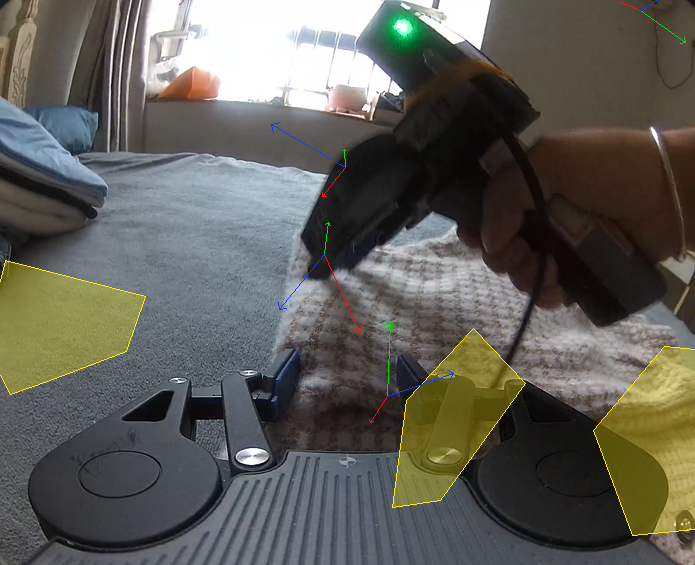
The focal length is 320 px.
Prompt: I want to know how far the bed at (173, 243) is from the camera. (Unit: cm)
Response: 27.9 cm

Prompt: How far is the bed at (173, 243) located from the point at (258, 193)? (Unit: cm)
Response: 20.9 cm

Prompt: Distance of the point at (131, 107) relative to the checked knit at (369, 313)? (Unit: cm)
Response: 149.5 cm

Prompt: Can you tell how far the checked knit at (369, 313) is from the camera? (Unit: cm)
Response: 18.0 cm

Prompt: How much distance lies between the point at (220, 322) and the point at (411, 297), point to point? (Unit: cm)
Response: 12.2 cm

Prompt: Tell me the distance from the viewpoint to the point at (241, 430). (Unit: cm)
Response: 7.4 cm

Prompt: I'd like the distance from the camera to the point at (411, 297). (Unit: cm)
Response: 20.3 cm

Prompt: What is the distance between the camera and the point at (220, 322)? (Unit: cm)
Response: 19.7 cm

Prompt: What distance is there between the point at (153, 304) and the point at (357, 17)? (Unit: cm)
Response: 221.6 cm

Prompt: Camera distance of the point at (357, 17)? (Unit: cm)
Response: 156.9 cm

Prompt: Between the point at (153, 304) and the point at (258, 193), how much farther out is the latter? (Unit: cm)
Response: 26.6 cm

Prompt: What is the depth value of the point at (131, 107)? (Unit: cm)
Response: 102.5 cm

